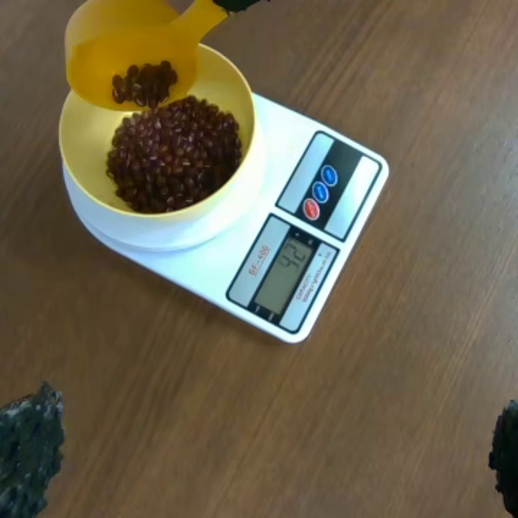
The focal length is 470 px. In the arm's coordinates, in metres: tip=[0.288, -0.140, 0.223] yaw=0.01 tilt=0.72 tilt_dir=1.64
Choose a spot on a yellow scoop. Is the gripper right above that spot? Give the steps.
Yellow scoop: at (123, 33)
Going straight down, the gripper lands at: (302, 397)
Offset right in the picture ≈ -0.079 m
Offset up in the picture ≈ 0.164 m
Picture right, in the arm's axes = (cos(yaw), sin(yaw)) = (cos(0.01), sin(0.01)) = (1.000, 0.010)
Picture up, in the arm's axes = (-sin(yaw), cos(yaw)) = (-0.010, 1.000)
Move = offset right × picture right + offset up × picture up = -0.079 × (1.000, 0.010) + 0.164 × (-0.010, 1.000) = (-0.081, 0.163) m
New position = tip + move = (0.288, -0.140) + (-0.081, 0.163) = (0.207, 0.023) m
Distance to move = √((-0.081)² + 0.163²) = 0.182 m
Lined up (within 0.02 m)? 0.182 ≥ 0.02, so no
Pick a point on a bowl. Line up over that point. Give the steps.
Bowl: at (88, 124)
Going straight down, the gripper lands at: (302, 397)
Offset right in the picture ≈ -0.136 m
Offset up in the picture ≈ 0.169 m
Picture right, in the arm's axes = (cos(yaw), sin(yaw)) = (cos(0.01), sin(0.01)) = (1.000, 0.010)
Picture up, in the arm's axes = (-sin(yaw), cos(yaw)) = (-0.010, 1.000)
Move = offset right × picture right + offset up × picture up = -0.136 × (1.000, 0.010) + 0.169 × (-0.010, 1.000) = (-0.138, 0.168) m
New position = tip + move = (0.288, -0.140) + (-0.138, 0.168) = (0.150, 0.028) m
Distance to move = √((-0.138)² + 0.168²) = 0.217 m
Lined up before moving (within 0.02 m)? 0.217 ≥ 0.02, so no
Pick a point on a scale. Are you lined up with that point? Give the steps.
Scale: at (264, 268)
Going straight down, the gripper lands at: (302, 397)
Offset right in the picture ≈ -0.025 m
Offset up in the picture ≈ 0.085 m
Picture right, in the arm's axes = (cos(yaw), sin(yaw)) = (cos(0.01), sin(0.01)) = (1.000, 0.010)
Picture up, in the arm's axes = (-sin(yaw), cos(yaw)) = (-0.010, 1.000)
Move = offset right × picture right + offset up × picture up = -0.025 × (1.000, 0.010) + 0.085 × (-0.010, 1.000) = (-0.026, 0.085) m
New position = tip + move = (0.288, -0.140) + (-0.026, 0.085) = (0.262, -0.055) m
Distance to move = √((-0.026)² + 0.085²) = 0.089 m
Lined up (within 0.02 m)? 0.089 ≥ 0.02, so no
